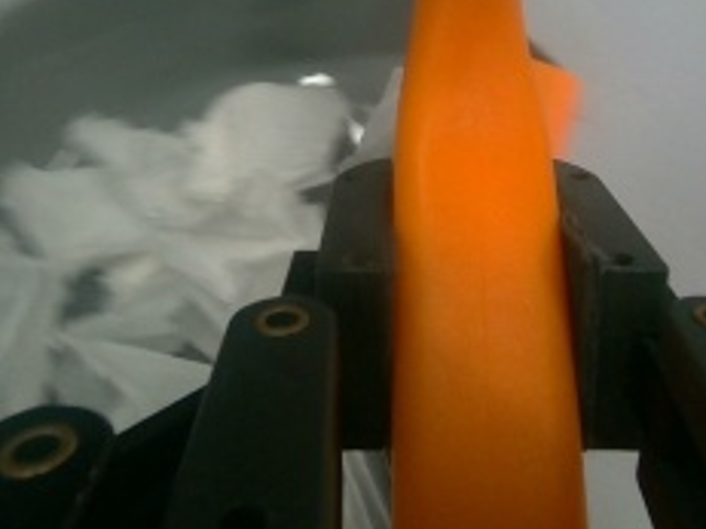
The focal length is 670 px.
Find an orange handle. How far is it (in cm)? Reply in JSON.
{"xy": [487, 402], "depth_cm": 7.4}
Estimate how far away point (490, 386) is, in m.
0.075
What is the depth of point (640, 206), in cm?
16.9
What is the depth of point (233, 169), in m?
0.184
